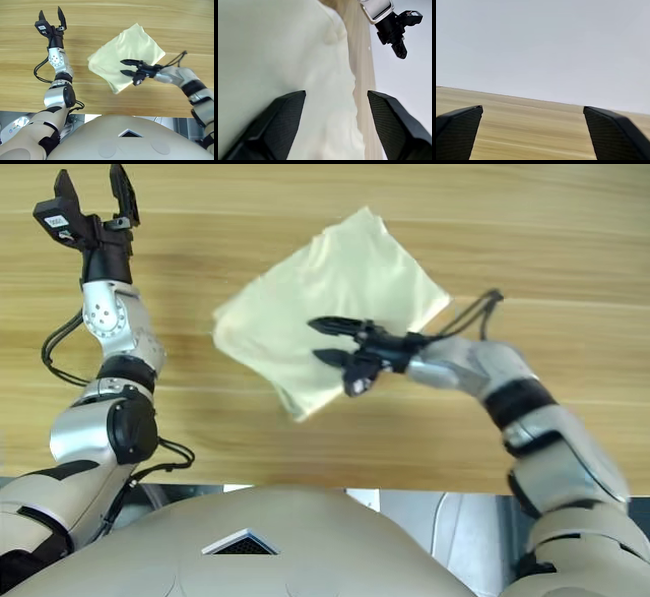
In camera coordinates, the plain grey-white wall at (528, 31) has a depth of 53.2 cm.
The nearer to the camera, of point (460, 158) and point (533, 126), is point (460, 158).
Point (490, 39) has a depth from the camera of 53.5 cm.
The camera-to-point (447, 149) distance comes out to 5.5 cm.
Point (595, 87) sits 55.7 cm from the camera.
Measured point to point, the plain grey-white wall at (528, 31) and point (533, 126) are 36.0 cm apart.
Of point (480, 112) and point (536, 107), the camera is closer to point (480, 112).
